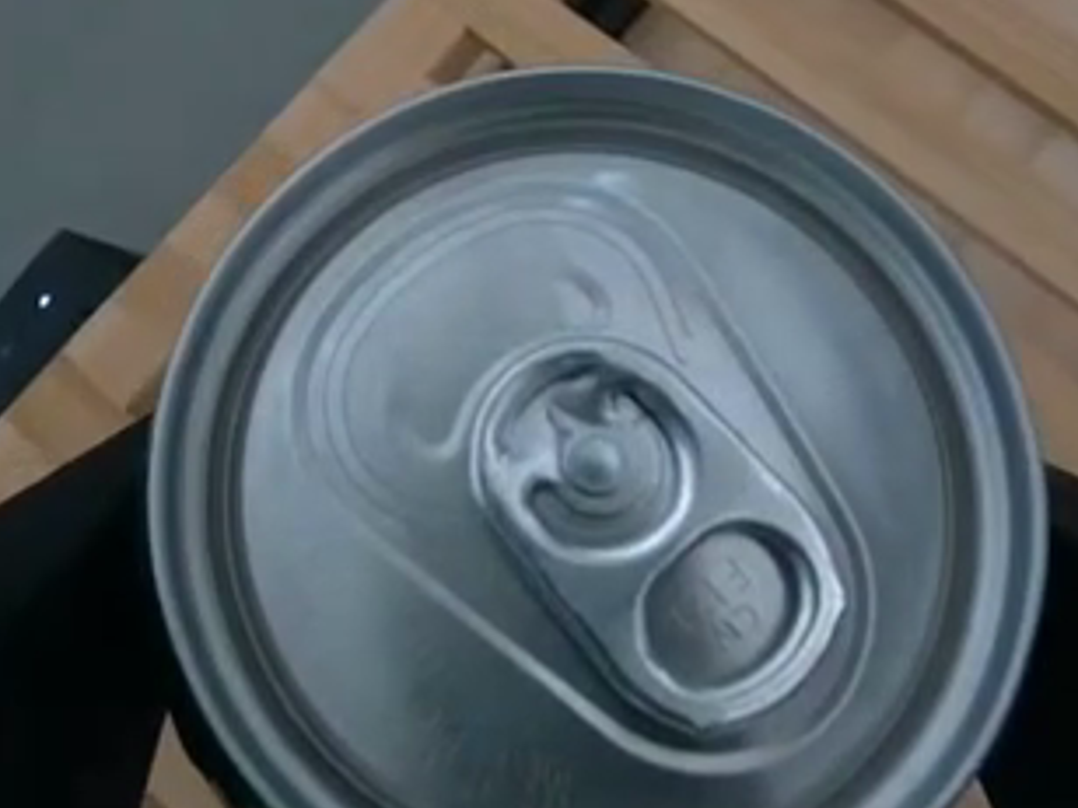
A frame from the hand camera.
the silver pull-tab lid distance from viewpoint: 7 centimeters
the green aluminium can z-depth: 7 centimeters
